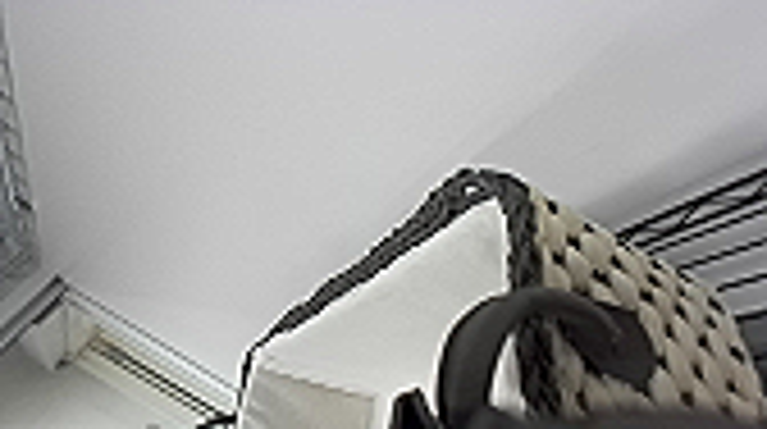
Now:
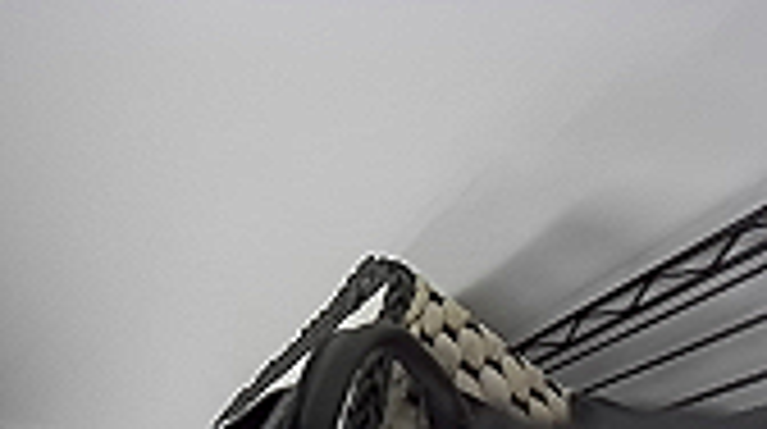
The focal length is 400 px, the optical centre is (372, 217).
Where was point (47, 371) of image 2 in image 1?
[166, 257]
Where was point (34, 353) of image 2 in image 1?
[155, 241]
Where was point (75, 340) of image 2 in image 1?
[197, 229]
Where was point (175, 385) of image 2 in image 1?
[289, 270]
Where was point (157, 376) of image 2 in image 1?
[272, 262]
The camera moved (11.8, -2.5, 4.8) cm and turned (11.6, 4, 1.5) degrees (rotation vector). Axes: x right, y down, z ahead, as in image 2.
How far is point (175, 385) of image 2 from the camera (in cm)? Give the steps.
Match in image 1: (289, 270)
Lens distortion: small
With the camera's turn undone = (289, 270) rotated by (-11.6, -4, -1.5) degrees = (257, 360)
Parallax in x = 257 − 175 = 82 px
Pixels from centre = 257 − 372 = -115 px
Depth = (focal length × move right − pixels from centre × move ahead) / parallax = (400 × 11.8 − (-115) × 4.8) / 82 = (4720 − (-552)) / 82 = 5272 / 82 = 64.3 cm
